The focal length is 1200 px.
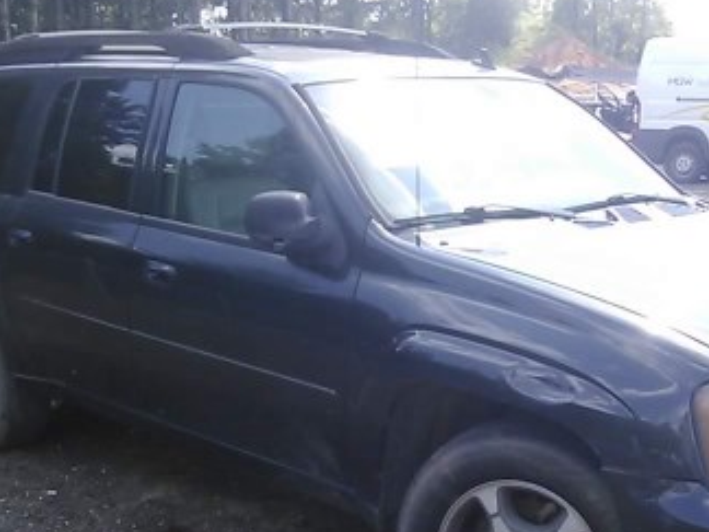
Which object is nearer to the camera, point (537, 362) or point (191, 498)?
point (537, 362)

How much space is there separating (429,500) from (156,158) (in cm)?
190

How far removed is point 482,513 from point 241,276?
1.24 metres

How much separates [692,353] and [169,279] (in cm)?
210

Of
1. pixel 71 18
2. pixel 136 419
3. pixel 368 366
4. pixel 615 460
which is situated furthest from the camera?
pixel 71 18

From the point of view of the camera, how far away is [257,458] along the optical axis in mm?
4281

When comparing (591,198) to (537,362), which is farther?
(591,198)

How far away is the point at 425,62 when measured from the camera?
4975mm

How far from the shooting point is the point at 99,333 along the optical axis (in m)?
4.87

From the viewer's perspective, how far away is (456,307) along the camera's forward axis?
3.53m

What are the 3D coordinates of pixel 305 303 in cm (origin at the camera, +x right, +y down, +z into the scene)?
(-16, 12, 397)

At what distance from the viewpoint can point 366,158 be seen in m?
4.07

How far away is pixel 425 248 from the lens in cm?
372

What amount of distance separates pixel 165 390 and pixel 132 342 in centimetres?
25

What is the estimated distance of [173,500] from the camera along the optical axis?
5029mm

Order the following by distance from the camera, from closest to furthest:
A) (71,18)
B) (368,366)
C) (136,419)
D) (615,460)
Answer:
(615,460), (368,366), (136,419), (71,18)

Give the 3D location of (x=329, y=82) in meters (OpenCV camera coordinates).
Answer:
(-0.09, -0.65, 4.35)

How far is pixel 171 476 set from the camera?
5.31m

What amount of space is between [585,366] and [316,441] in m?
1.16

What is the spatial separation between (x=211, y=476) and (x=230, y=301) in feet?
4.37

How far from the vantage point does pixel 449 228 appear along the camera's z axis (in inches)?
155

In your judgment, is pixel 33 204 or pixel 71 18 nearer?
pixel 33 204

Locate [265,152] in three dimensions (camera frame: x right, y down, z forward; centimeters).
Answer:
(-31, -40, 427)
